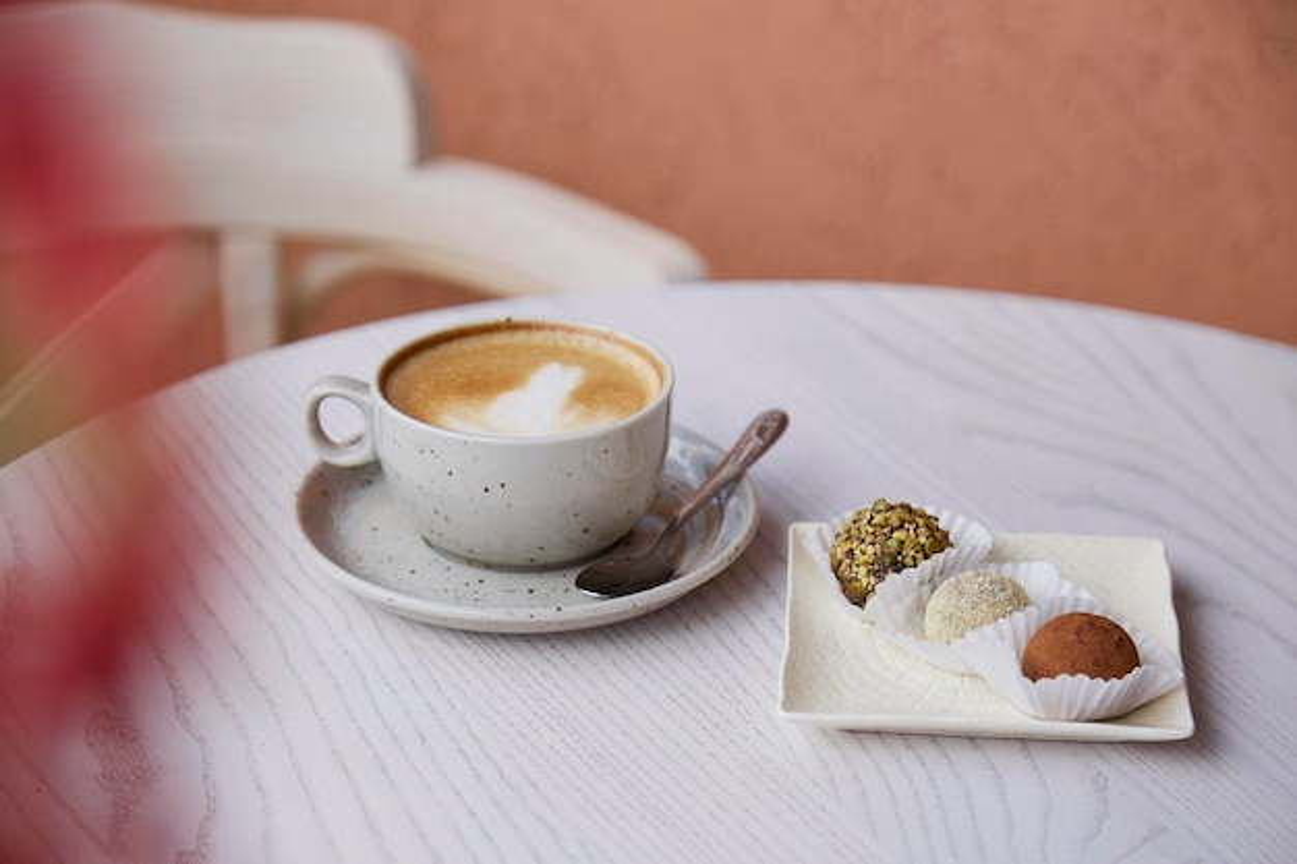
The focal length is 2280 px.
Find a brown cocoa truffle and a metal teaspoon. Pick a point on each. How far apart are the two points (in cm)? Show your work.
Brown cocoa truffle: at (1080, 649), depth ≈ 67.8 cm
Metal teaspoon: at (707, 490), depth ≈ 80.4 cm
Gap in the image plane ≈ 11.6 cm
Depth gap = 80.4 − 67.8 = 12.6 cm
Distance = √(gap in the image plane² + depth gap²) = √(11.6² + 12.6²) = 17.1 cm
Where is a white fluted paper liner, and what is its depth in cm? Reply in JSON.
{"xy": [1065, 688], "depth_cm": 67.3}
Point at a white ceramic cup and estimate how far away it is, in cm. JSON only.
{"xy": [512, 440], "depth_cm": 74.5}
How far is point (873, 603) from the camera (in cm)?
72.8
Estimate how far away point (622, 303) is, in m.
1.020
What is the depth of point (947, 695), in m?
0.700
